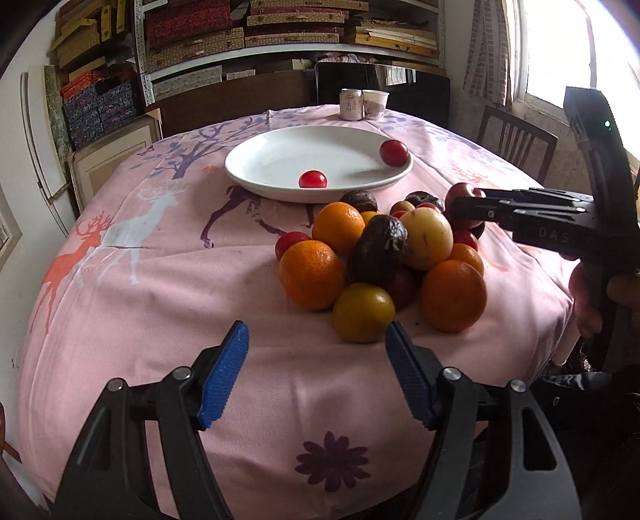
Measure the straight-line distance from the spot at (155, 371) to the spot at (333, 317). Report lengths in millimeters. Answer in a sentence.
The actual distance between the spot at (155, 371) and the spot at (333, 317) is close to 127 millimeters.

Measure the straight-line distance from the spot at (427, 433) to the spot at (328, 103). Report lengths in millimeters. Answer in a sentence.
The actual distance between the spot at (427, 433) and the spot at (328, 103) is close to 1418 millimeters.

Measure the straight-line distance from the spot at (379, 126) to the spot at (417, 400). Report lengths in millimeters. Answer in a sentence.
The actual distance between the spot at (379, 126) and the spot at (417, 400) is close to 610 millimeters.

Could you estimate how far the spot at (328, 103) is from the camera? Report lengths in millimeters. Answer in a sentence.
The spot at (328, 103) appears at a camera distance of 1137 millimeters.

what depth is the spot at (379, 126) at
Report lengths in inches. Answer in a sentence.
Along the camera's viewing axis, the spot at (379, 126) is 20.8 inches out.

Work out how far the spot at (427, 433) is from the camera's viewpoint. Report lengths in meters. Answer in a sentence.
Measured from the camera, the spot at (427, 433) is 0.094 meters away.

